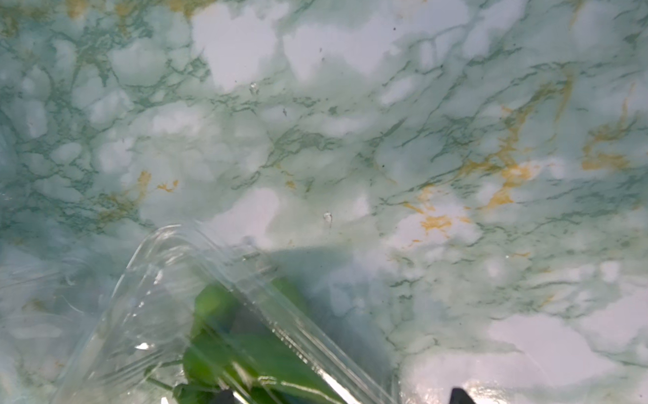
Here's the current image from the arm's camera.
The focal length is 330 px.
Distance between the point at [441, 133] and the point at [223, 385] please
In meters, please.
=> 0.145 m.
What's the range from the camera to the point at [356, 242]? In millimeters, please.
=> 161 mm.
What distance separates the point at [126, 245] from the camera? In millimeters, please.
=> 192 mm.
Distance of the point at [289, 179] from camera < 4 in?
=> No.
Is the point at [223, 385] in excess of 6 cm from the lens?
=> Yes.
